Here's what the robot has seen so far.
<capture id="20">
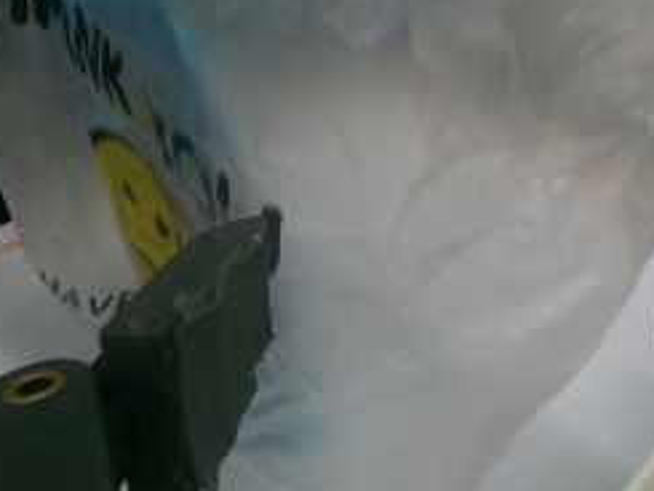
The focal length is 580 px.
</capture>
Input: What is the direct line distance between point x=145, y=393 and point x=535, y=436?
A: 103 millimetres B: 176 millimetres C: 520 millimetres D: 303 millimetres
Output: D
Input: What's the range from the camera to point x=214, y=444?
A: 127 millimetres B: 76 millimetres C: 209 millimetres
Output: B
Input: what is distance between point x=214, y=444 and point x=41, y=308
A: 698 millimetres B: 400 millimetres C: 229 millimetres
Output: B
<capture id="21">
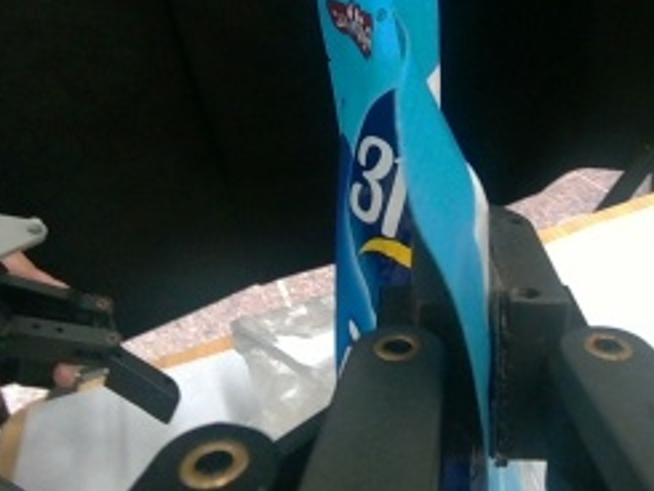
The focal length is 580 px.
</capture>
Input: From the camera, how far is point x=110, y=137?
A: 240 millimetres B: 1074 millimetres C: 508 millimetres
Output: B
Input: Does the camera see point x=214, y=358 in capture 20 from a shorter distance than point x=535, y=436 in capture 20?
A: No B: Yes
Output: B
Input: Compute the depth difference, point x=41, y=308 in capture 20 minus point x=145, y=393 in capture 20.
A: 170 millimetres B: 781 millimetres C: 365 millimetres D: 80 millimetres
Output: C
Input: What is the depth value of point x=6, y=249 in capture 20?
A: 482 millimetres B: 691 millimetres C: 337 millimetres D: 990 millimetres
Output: A
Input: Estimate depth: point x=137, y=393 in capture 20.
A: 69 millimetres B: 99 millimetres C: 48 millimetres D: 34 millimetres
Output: A
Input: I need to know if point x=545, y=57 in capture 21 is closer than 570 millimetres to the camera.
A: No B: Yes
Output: A
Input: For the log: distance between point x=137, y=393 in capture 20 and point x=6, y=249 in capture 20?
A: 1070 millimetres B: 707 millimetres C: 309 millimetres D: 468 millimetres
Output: D
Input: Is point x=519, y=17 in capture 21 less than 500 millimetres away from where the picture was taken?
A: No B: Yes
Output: A
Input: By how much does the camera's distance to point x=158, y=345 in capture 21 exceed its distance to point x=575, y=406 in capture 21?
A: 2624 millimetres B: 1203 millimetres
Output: B
